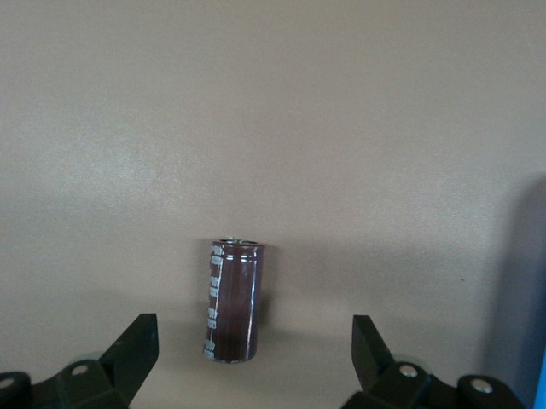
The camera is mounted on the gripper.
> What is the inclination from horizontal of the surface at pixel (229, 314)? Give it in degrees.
4
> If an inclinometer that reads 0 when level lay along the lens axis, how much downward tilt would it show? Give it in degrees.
87
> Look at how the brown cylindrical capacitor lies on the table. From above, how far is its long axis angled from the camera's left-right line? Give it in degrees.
86
